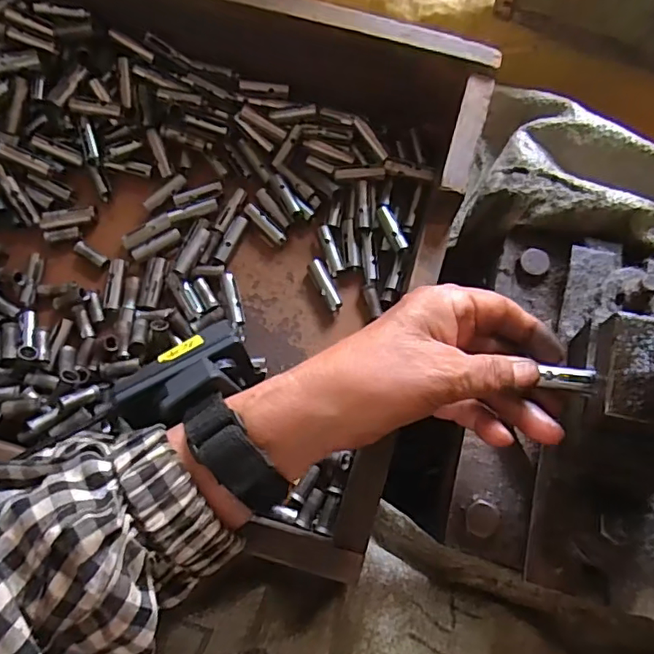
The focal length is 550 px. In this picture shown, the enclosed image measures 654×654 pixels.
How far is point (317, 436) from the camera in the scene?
0.847ft

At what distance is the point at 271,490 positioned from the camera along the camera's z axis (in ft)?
0.870

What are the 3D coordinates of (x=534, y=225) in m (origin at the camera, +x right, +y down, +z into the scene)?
(0.139, -0.068, 0.371)

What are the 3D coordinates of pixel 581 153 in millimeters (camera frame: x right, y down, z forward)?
(174, -119, 380)

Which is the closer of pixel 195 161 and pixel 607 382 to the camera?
pixel 607 382

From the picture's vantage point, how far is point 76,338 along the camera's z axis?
38.3 centimetres

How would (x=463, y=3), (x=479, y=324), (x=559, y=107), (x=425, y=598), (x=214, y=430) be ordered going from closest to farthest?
1. (x=214, y=430)
2. (x=479, y=324)
3. (x=425, y=598)
4. (x=559, y=107)
5. (x=463, y=3)

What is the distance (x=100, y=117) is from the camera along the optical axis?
1.377 ft

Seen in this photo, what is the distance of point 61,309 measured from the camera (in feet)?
1.262

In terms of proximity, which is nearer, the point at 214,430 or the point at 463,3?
the point at 214,430

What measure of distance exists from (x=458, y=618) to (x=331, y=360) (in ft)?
0.615

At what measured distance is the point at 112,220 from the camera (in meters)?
0.417

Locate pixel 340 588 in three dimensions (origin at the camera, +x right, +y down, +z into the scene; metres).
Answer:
(0.008, 0.161, 0.342)

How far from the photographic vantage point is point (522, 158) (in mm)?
380

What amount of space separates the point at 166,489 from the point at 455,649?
201mm

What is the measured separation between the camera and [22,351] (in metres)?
0.358

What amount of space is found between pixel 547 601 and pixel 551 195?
0.257 metres

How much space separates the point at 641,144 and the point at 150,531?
0.374 metres

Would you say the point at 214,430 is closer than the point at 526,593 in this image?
Yes

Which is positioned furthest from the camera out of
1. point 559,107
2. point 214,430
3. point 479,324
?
point 559,107

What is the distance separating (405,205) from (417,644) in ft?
0.946

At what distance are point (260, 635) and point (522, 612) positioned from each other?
158 millimetres

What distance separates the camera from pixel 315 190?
40.6cm
